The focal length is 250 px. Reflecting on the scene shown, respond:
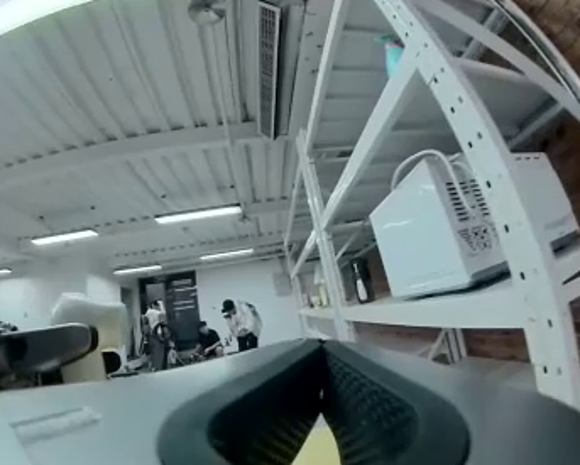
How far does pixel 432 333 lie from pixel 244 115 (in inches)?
93.57

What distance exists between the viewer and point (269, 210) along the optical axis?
13.432ft

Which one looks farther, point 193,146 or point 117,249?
point 117,249

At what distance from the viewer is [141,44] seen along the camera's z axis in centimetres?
139.1

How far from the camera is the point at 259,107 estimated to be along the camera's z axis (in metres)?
1.938

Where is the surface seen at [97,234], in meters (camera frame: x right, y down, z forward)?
(-2.624, 0.053, 3.126)

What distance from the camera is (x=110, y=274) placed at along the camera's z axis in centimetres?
474.6

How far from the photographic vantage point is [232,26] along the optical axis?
55.64 inches

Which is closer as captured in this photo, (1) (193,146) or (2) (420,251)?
(2) (420,251)

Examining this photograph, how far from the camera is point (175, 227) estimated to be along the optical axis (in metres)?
4.269

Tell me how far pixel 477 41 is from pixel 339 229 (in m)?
1.034

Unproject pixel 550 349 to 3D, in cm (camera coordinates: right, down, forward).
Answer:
(28.2, 13.9, 18.3)

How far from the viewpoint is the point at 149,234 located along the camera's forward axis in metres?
4.238

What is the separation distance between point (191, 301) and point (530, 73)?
5.586 meters

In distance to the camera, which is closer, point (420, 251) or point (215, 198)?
point (420, 251)

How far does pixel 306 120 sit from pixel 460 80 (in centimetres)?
192.6

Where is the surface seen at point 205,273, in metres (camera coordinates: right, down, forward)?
(-1.666, 0.800, 4.968)

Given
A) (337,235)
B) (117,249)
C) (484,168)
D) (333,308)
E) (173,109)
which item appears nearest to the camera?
(484,168)

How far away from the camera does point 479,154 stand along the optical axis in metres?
0.257

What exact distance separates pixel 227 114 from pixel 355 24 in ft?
6.001

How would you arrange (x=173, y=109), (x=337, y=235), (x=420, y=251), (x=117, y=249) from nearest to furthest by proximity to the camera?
1. (x=420, y=251)
2. (x=337, y=235)
3. (x=173, y=109)
4. (x=117, y=249)

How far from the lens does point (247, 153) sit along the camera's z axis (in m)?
2.824

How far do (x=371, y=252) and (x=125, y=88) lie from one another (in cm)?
241.3
